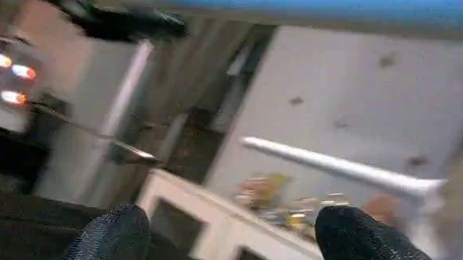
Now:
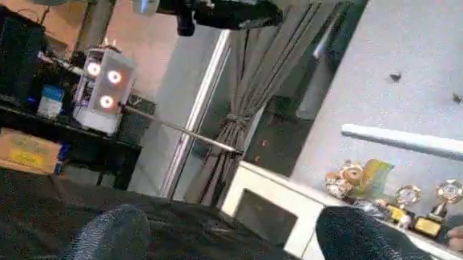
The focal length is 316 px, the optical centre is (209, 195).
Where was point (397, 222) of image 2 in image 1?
[294, 228]
